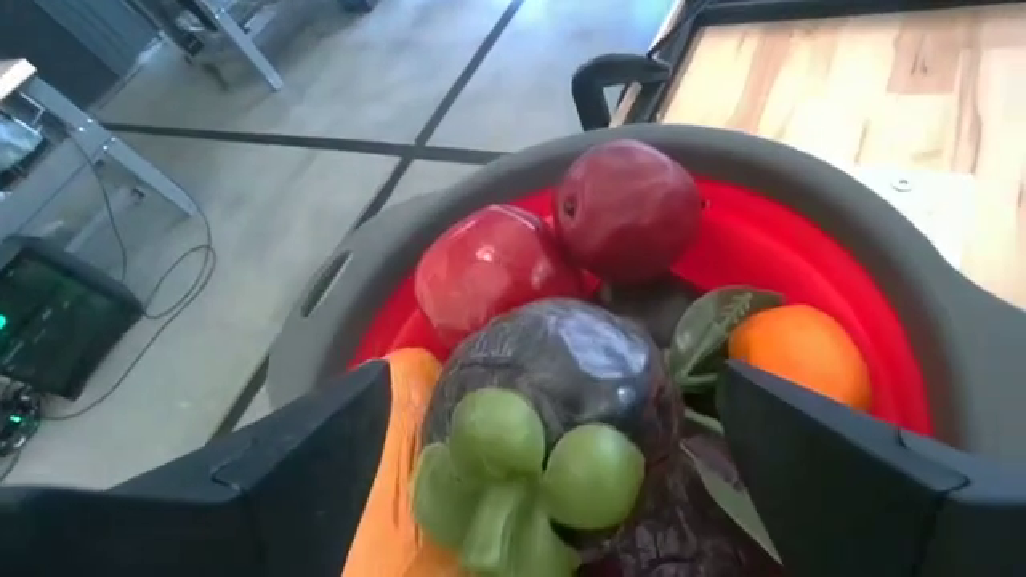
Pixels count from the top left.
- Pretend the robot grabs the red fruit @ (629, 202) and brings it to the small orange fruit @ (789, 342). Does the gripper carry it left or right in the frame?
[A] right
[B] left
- A
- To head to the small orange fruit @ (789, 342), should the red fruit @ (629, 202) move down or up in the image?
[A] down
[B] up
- A
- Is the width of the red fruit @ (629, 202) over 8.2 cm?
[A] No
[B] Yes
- A
